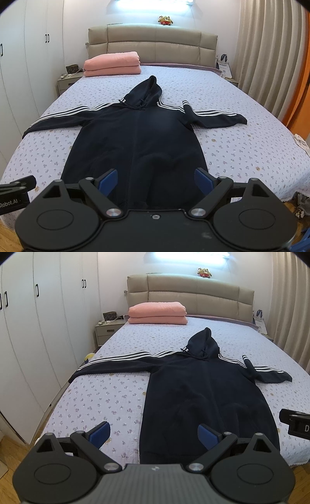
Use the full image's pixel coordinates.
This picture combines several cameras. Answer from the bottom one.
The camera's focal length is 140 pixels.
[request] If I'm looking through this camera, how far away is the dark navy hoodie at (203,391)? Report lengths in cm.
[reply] Around 55.2 cm.
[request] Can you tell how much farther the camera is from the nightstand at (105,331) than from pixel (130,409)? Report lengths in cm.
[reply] Around 135.7 cm.
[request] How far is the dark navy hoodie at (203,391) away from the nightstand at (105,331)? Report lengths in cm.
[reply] Around 176.5 cm.
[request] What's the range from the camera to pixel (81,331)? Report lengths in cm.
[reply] Around 155.5 cm.
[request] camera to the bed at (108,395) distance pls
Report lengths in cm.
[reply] Around 52.3 cm.
